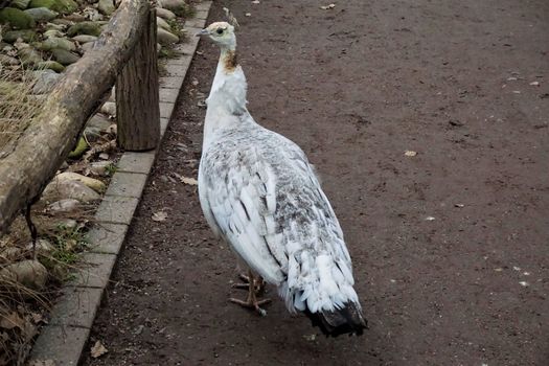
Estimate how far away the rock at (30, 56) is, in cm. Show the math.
Endpoints: (19, 57), (41, 57)
Actual size: about 16.7 cm
Size in the image = 41 - 19 = 22 px
Focal length: about 770 px
Depth = focal length * actual size / size in the image = 770 * 16.7 / 22 = 584.5 cm
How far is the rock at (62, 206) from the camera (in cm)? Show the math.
Endpoints: (49, 206), (80, 205)
Actual size: about 17.4 cm
Size in the image = sqrt((80 - 49)^2 + (206 - 205)^2) = 31 px
Depth = focal length * actual size / size in the image = 770 * 17.4 / 31 = 432.2 cm
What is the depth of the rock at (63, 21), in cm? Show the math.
Endpoints: (52, 21), (73, 23)
Actual size: about 18.2 cm
Size in the image = sqrt((73 - 52)^2 + (23 - 21)^2) = 21 px
Depth = focal length * actual size / size in the image = 770 * 18.2 / 21 = 667.3 cm
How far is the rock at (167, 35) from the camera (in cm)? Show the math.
Endpoints: (156, 30), (179, 40)
Actual size: about 21.9 cm
Size in the image = sqrt((179 - 156)^2 + (40 - 30)^2) = 25 px
Depth = focal length * actual size / size in the image = 770 * 21.9 / 25 = 674.5 cm
